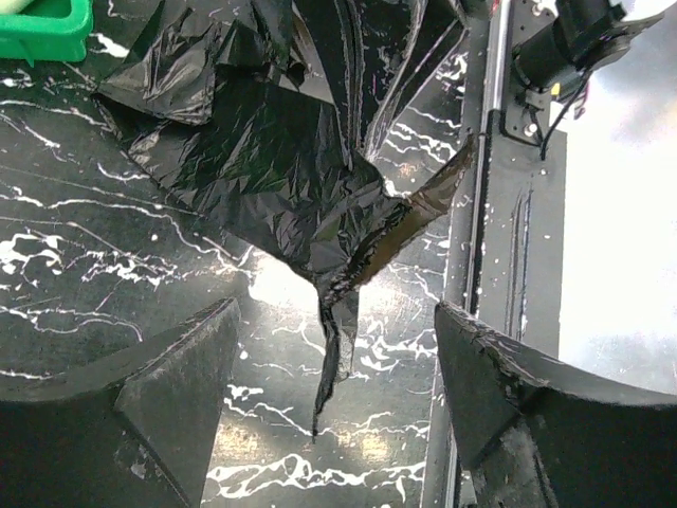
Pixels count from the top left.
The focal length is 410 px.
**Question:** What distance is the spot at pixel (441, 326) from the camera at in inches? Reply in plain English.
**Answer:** 5.4 inches or so.

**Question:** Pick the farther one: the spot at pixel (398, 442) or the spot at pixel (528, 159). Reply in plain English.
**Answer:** Farther: the spot at pixel (528, 159)

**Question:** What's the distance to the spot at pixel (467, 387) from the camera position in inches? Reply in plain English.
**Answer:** Depth: 4.4 inches.

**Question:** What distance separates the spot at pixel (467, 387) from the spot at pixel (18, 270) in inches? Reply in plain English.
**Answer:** Around 13.6 inches, point to point.

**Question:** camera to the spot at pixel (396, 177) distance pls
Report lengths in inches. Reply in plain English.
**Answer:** It's 17.3 inches away.

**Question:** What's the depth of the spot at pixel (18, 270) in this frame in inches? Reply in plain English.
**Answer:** Maybe 12.2 inches.

